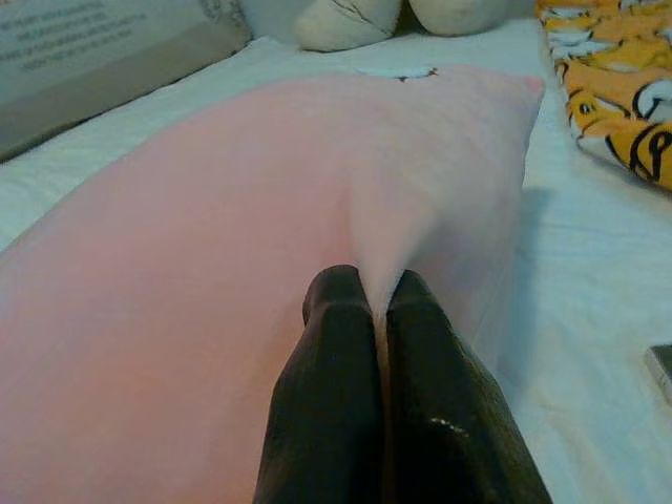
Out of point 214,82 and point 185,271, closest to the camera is point 185,271.
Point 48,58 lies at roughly 75.4 cm from the camera.
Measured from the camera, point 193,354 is 10.6 cm away.
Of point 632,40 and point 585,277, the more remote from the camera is point 632,40.
